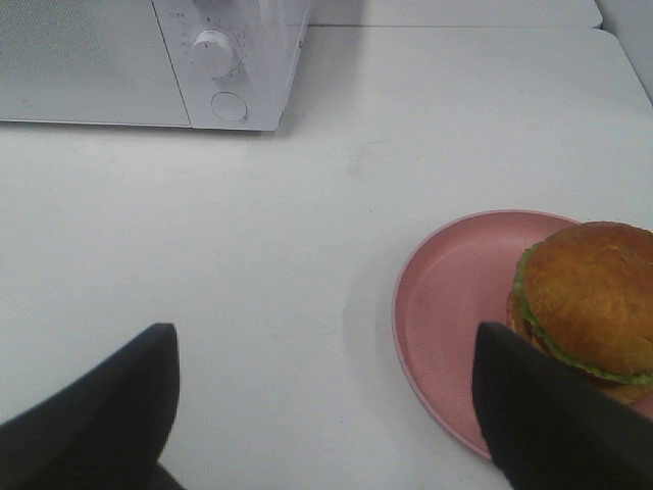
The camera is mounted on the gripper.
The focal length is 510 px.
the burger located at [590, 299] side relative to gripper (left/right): right
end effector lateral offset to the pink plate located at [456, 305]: right by 10.7 centimeters
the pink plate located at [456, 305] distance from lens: 40.1 centimeters
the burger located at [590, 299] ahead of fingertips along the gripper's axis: 15.7 centimeters
